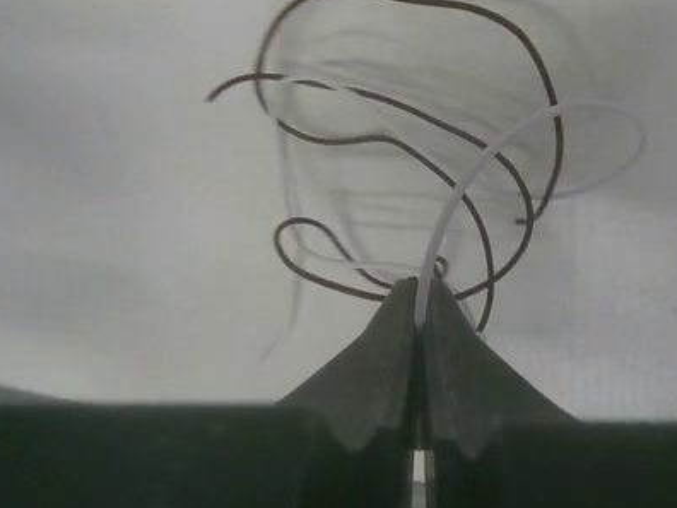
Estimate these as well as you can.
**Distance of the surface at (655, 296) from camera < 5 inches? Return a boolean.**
False

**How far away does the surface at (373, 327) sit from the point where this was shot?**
Roughly 11.2 centimeters.

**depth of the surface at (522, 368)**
The surface at (522, 368) sits about 22.4 centimeters away.

